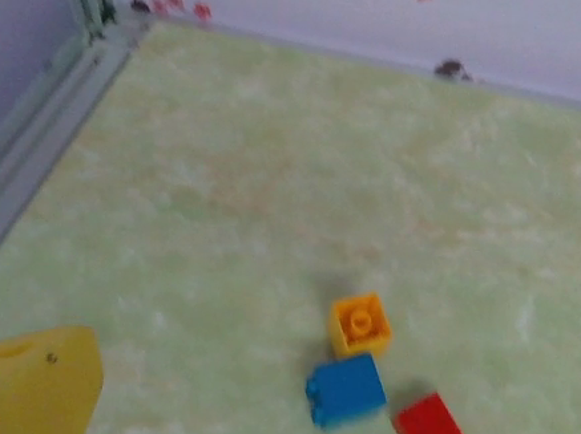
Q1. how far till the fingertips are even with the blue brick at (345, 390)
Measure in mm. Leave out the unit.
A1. 139

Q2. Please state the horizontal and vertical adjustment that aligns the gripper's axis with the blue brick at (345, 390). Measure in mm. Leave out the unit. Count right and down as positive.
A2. -8, 206

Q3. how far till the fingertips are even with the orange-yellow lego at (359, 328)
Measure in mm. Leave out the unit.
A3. 178

